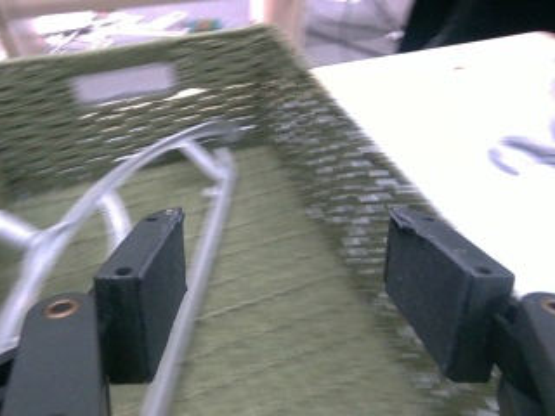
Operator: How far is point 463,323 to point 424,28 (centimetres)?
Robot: 171.4
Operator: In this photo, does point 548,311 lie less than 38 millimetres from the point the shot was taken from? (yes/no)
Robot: no
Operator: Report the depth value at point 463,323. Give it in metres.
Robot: 0.074
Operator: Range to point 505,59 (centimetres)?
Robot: 61.6
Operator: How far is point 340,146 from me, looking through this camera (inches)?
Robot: 10.2
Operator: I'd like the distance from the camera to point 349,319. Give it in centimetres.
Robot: 27.4
